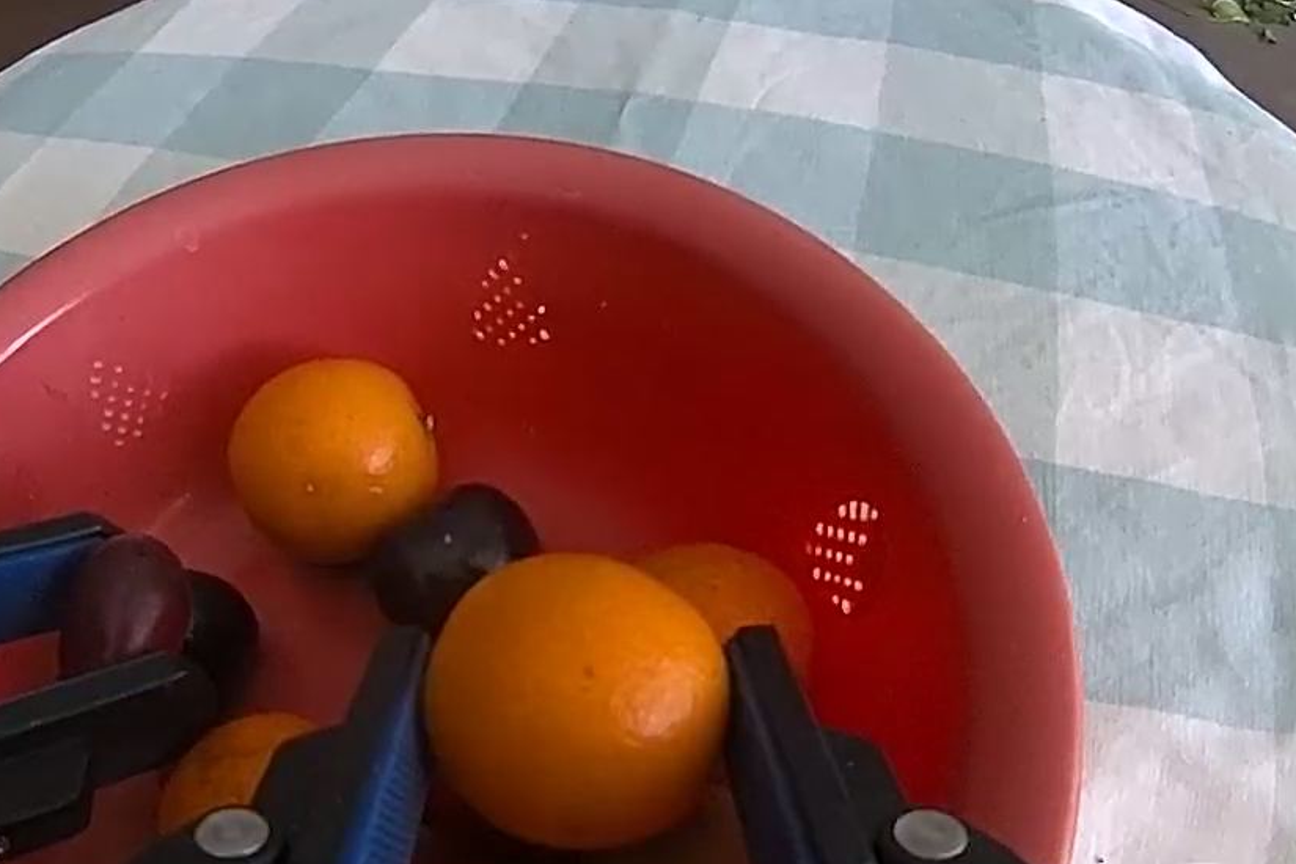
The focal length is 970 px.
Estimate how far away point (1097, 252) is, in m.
0.224
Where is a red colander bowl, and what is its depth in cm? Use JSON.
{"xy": [627, 344], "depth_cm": 17.4}
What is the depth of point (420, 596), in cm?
15.7
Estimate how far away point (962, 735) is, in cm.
10.6
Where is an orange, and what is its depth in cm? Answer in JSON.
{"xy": [574, 706], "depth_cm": 10.1}
